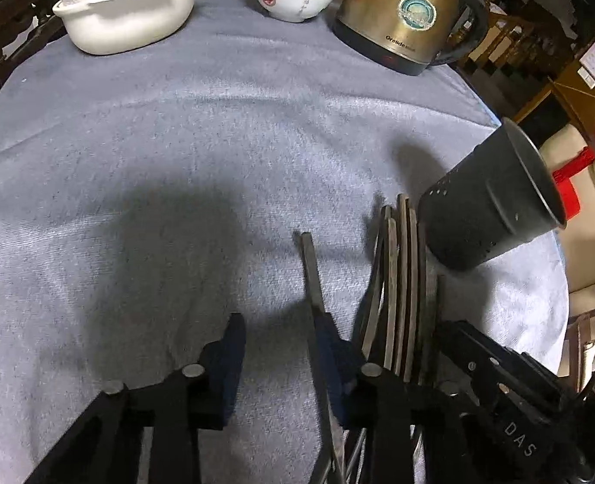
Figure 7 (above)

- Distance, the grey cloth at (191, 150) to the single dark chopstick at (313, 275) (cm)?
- 11.1 cm
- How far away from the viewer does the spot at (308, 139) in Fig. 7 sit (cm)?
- 18.8 cm
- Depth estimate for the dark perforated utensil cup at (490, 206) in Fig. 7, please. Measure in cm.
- 13.5 cm
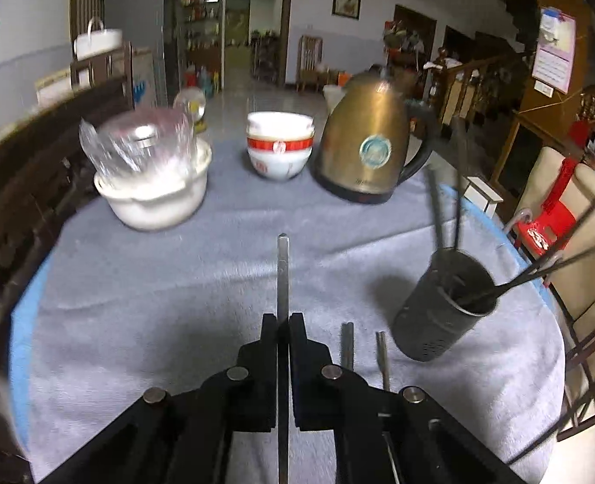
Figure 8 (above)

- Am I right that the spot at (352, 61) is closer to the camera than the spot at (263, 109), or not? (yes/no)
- no
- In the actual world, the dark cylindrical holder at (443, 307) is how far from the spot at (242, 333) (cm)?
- 19.1 cm
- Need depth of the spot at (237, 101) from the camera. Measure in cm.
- 318.5 cm
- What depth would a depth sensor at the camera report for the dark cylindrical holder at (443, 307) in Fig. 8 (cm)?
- 19.3 cm
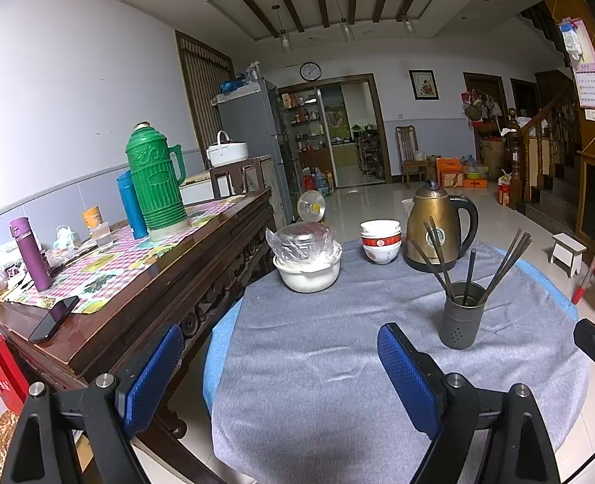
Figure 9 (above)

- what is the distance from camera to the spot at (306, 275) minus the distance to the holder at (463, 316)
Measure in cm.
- 27.0 cm
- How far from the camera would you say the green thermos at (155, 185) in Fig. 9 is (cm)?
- 61.6 cm
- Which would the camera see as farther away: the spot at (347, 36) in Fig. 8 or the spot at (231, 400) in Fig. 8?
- the spot at (347, 36) in Fig. 8
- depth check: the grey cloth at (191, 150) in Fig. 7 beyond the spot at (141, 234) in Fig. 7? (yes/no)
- yes
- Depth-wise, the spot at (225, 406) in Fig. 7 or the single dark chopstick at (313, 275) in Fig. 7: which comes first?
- the spot at (225, 406) in Fig. 7
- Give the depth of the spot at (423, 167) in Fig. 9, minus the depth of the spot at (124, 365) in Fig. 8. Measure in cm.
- 390.8 cm
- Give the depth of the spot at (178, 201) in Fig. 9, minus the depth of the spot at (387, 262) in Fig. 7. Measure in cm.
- 52.4 cm
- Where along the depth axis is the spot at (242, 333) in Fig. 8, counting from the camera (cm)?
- 25.1 cm
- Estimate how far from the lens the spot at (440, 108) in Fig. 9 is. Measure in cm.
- 383.4 cm
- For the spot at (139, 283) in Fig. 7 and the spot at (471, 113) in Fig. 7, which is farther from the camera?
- the spot at (471, 113) in Fig. 7
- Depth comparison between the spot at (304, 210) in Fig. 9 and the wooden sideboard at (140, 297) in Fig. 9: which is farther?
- the spot at (304, 210) in Fig. 9
